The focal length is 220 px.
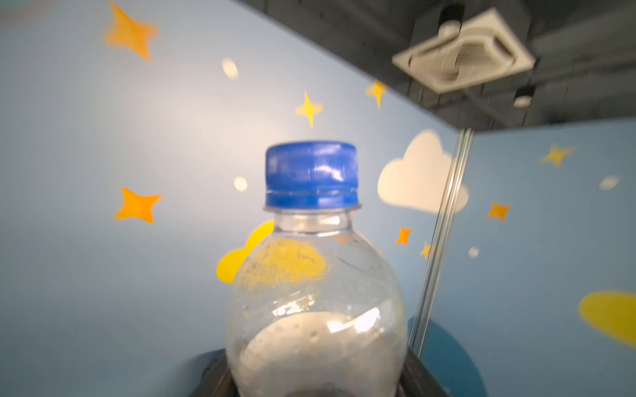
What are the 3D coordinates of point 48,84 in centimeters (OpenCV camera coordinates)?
(-29.7, -14.0, 25.0)

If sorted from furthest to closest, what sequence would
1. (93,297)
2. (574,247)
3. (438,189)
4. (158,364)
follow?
(438,189) → (574,247) → (158,364) → (93,297)

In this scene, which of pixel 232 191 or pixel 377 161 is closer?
pixel 232 191

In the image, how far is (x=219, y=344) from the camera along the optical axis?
428 millimetres

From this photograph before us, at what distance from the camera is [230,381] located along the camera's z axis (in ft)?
0.23

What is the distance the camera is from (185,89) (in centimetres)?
31.6

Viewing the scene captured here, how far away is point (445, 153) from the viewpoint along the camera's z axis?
2.260ft

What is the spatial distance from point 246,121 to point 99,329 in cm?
36.4

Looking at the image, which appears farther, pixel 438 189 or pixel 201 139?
pixel 438 189

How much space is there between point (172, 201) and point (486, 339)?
85.8cm

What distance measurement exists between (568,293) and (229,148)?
2.632 ft

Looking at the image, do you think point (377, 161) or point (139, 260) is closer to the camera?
point (139, 260)

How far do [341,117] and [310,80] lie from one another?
0.305 ft

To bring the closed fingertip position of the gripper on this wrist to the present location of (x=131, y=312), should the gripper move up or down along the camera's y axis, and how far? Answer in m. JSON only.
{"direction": "down", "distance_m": 0.086}

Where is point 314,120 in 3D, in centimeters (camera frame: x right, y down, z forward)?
(0.2, -17.4, 43.4)

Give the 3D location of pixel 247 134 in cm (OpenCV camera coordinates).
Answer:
(-11.0, -12.7, 37.3)

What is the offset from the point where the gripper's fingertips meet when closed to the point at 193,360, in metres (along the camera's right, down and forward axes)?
(-0.219, 0.195, 0.313)

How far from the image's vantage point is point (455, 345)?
2.328 ft

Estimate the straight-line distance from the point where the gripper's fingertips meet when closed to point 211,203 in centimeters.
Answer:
32.7

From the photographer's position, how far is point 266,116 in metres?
0.38

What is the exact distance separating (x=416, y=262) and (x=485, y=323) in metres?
0.24

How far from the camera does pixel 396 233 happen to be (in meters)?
0.65

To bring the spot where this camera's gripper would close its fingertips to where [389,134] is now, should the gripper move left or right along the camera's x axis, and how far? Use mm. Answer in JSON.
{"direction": "right", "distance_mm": 188}

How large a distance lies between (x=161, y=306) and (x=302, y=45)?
47.3 cm

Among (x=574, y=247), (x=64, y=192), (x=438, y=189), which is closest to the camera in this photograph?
(x=64, y=192)

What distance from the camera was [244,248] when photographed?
16.26 inches

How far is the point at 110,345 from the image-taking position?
1.094ft
